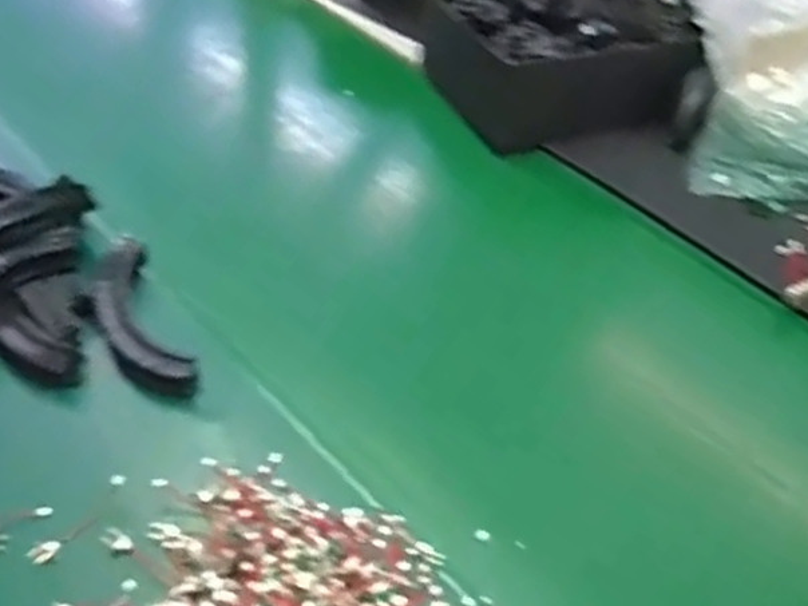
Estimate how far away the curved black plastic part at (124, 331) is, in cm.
64.9
